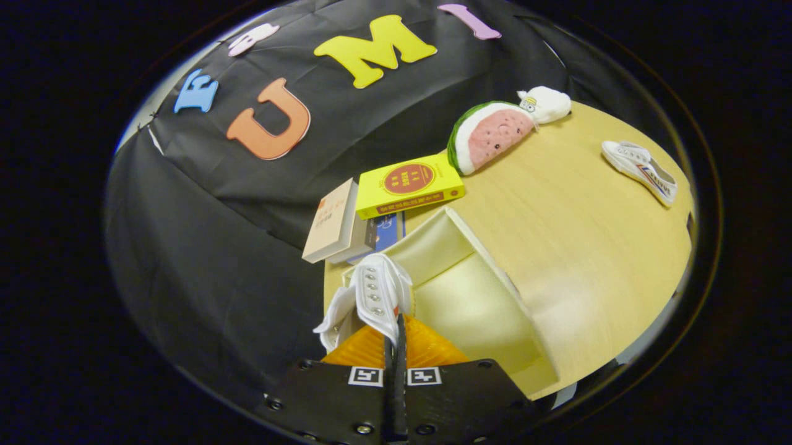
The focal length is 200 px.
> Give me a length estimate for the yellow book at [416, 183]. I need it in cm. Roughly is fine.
I'd put the yellow book at [416, 183] at 26 cm.
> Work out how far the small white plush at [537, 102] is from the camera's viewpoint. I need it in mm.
It's 360 mm away.
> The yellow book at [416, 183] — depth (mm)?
I'd say 471 mm.
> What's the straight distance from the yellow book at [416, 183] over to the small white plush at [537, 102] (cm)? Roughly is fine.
Just about 48 cm.
